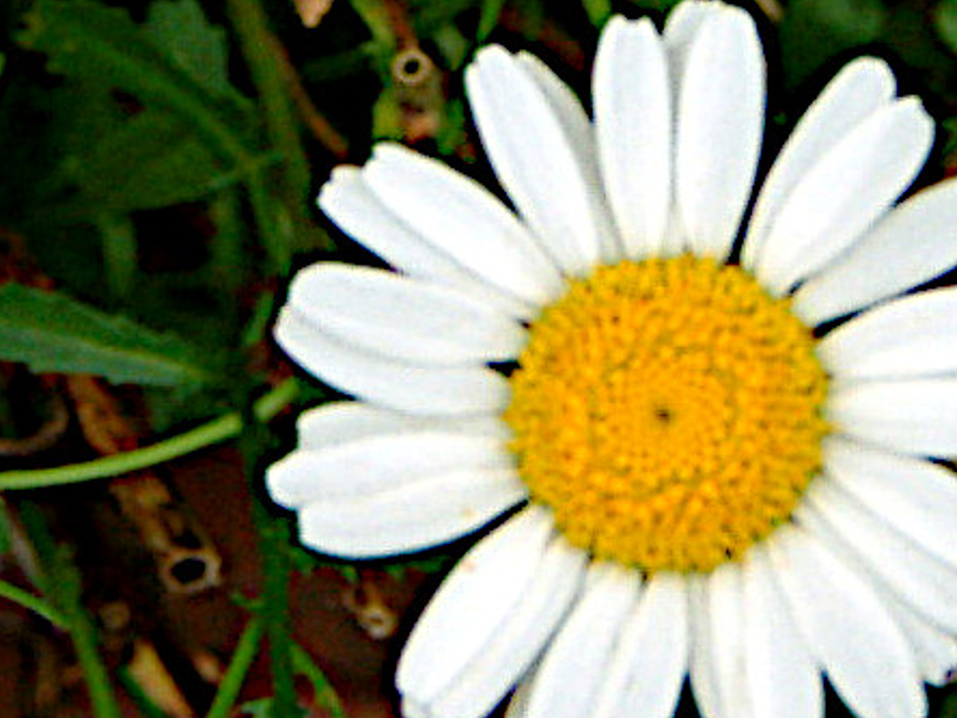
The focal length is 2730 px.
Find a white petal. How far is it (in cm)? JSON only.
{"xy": [718, 128], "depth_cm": 15.6}
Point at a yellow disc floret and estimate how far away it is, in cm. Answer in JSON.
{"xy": [669, 412], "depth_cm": 15.6}
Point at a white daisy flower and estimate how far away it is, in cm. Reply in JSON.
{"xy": [675, 408], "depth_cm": 15.6}
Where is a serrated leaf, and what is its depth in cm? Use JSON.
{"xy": [67, 337], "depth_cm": 17.3}
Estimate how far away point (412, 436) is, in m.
0.16
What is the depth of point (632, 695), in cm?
15.9
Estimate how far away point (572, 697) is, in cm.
16.0
